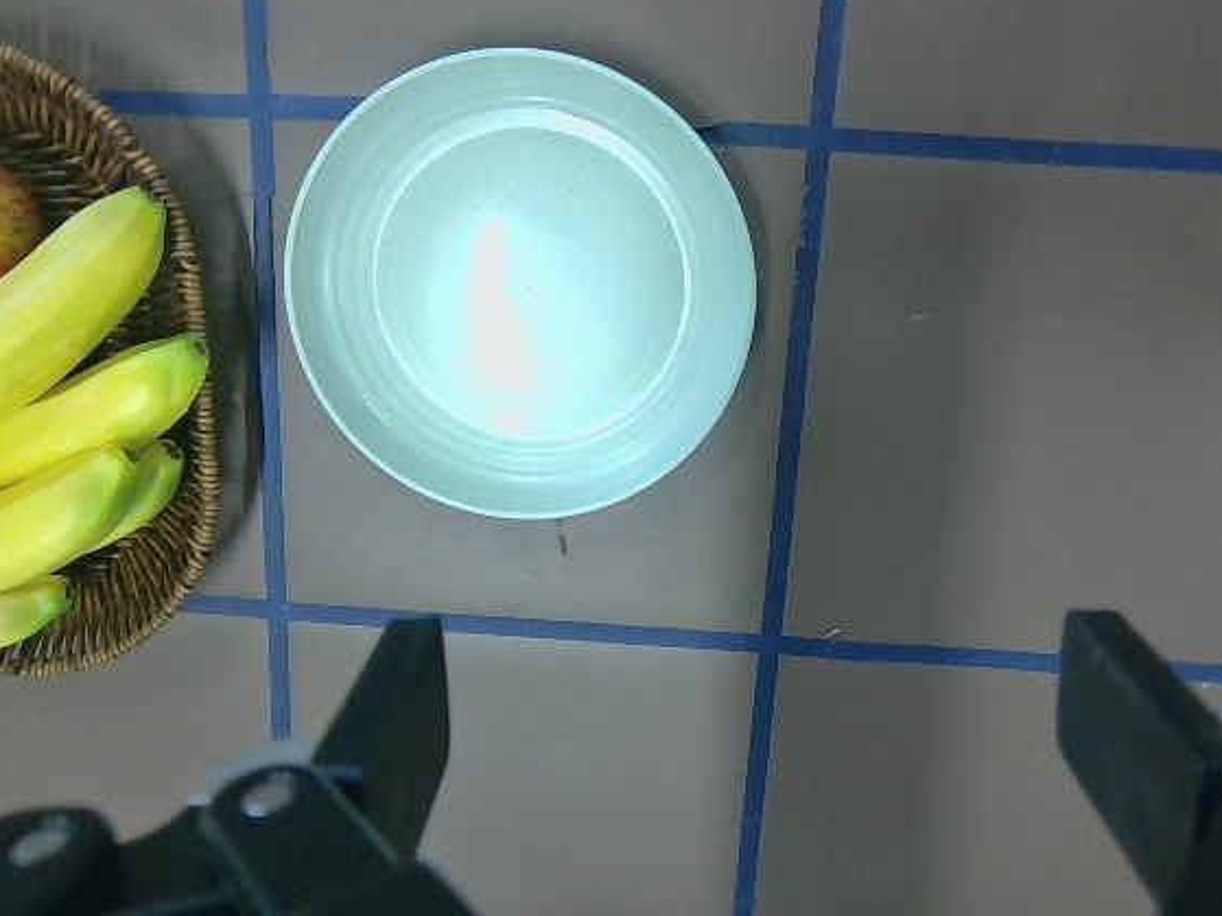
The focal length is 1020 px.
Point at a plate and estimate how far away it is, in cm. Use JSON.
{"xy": [521, 280], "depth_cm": 44.3}
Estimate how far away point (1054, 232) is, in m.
0.438
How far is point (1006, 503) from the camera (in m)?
0.470
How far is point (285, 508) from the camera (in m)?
0.480
